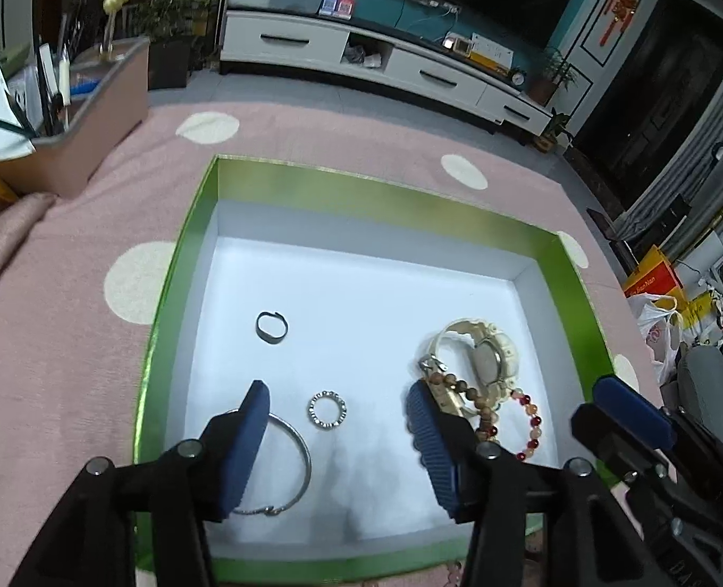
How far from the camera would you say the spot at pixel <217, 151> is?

277mm

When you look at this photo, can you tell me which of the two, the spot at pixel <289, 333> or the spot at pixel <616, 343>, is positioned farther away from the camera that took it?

the spot at pixel <616, 343>

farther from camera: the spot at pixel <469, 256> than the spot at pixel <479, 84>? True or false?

false

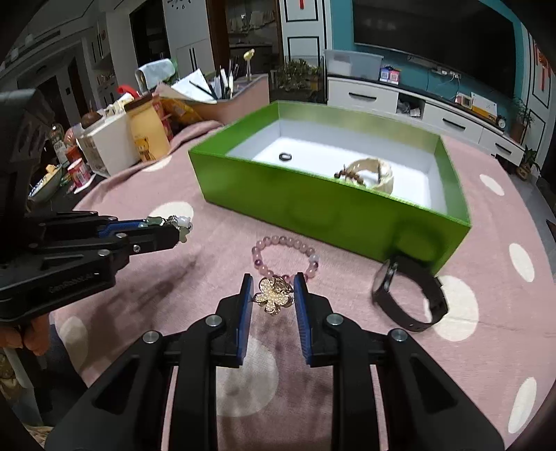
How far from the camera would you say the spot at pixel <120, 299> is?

168mm

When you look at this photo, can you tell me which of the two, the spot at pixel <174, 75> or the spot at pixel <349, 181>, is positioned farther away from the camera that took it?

the spot at pixel <174, 75>

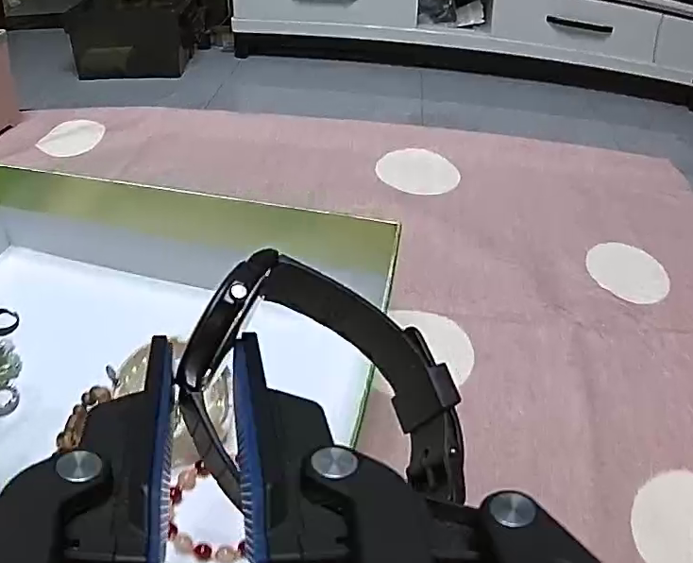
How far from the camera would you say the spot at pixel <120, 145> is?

490mm

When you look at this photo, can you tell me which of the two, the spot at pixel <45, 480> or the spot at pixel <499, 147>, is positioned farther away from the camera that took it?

the spot at pixel <499, 147>

